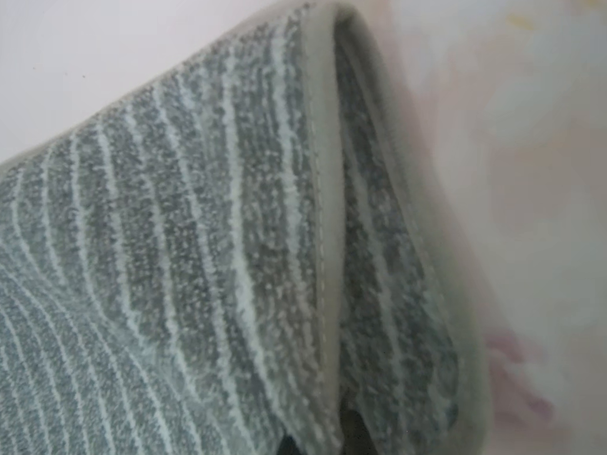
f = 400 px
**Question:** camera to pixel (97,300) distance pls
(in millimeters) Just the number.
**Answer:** 146

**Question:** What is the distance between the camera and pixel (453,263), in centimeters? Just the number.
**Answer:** 10.5

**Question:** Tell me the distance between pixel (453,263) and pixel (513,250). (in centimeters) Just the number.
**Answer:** 1.5

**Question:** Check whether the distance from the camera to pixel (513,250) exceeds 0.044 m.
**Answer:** Yep

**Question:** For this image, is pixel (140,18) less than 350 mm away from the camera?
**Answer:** Yep

